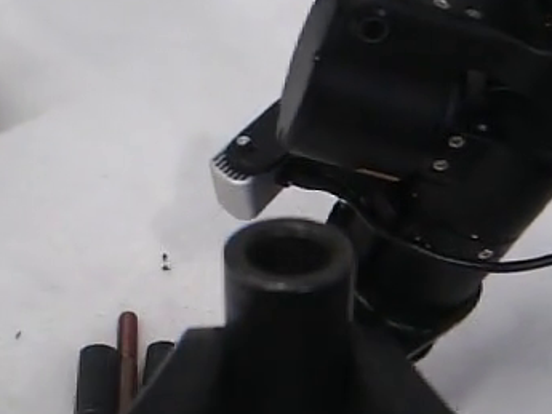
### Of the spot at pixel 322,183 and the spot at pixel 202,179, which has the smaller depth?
The spot at pixel 322,183.

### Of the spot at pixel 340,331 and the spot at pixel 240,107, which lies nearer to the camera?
The spot at pixel 340,331.

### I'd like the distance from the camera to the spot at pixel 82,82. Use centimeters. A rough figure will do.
Around 50 cm.

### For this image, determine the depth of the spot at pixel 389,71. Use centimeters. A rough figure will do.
Around 23 cm.

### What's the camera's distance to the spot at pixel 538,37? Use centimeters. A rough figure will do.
Around 23 cm.

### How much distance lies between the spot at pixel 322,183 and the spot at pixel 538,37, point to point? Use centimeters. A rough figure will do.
Around 10 cm.

